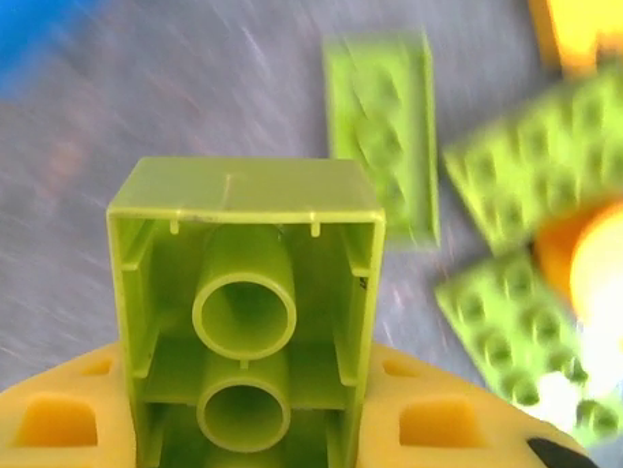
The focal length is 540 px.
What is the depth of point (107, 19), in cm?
19.9
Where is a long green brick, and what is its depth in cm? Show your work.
Location: (379, 78)
Opposite edges: (330, 144), (435, 138)
Span in the image = sqrt((435 - 330)^2 + (144 - 138)^2) = 105 px
Real span: about 3.2 cm
Distance = focal length * real span / span in the image = 540 * 3.2 / 105 = 16.5 cm
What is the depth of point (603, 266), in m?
0.142
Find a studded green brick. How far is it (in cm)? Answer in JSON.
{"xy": [513, 328], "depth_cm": 16.9}
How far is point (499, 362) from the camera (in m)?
0.170
